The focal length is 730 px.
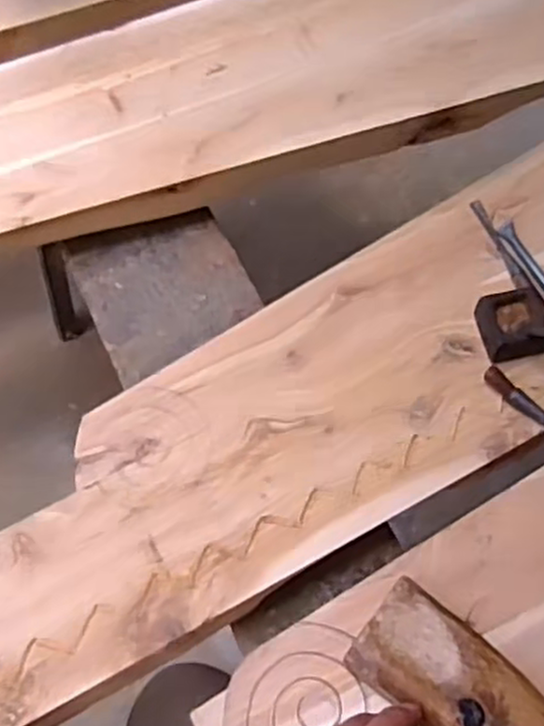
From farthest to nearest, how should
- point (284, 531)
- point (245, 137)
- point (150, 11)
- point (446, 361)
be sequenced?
point (150, 11) → point (245, 137) → point (446, 361) → point (284, 531)

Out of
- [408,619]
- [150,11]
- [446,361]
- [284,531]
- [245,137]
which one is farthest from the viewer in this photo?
[150,11]

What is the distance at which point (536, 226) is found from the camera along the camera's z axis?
0.635 m

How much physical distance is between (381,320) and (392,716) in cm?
30.9

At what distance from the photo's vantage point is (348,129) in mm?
690

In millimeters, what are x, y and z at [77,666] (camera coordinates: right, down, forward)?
(-130, 203, 482)

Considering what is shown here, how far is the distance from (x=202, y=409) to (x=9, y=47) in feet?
1.489

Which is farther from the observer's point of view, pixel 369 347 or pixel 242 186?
pixel 242 186

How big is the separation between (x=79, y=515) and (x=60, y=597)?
0.059 meters

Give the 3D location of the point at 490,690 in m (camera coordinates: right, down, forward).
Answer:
(0.128, 0.191, 0.411)

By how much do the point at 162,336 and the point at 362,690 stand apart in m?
0.358

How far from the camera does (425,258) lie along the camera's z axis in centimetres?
62.3

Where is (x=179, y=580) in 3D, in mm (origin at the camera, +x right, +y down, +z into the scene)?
(-64, 151, 504)

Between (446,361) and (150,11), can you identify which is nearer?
(446,361)

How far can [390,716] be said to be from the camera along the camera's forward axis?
0.388 meters

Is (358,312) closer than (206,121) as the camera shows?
Yes

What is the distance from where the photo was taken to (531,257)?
0.613 m

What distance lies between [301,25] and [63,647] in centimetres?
62.4

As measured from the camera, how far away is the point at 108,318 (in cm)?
68.8

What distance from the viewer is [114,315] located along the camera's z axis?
0.689 m

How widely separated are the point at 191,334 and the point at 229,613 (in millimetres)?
269

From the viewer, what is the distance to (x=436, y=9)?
77.5cm

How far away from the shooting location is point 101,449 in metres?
0.555
